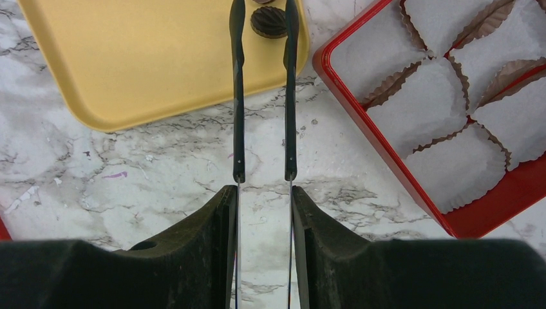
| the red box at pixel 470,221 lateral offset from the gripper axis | 7.0 in right |
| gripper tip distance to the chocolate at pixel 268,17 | 5.8 in |
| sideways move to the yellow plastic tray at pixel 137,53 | 4.5 in left |
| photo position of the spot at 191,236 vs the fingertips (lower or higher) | lower |
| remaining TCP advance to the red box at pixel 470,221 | 1.2 in |
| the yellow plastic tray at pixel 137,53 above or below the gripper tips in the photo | above |
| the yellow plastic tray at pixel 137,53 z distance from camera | 9.6 in |
